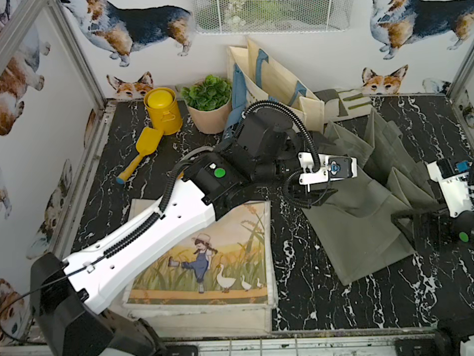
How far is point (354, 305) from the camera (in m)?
0.831
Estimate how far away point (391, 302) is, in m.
0.833
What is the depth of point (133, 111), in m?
1.216
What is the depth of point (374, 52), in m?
1.142
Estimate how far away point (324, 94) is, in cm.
124.2
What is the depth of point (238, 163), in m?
0.543
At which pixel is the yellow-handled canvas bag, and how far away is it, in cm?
(230, 265), 85.0 cm
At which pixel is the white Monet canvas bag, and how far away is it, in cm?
(255, 317), 79.8 cm
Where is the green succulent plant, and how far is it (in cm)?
(213, 93), 105.0 cm
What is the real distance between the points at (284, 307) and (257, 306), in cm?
8.2
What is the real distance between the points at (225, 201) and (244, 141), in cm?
8.9
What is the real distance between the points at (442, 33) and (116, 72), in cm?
101.0
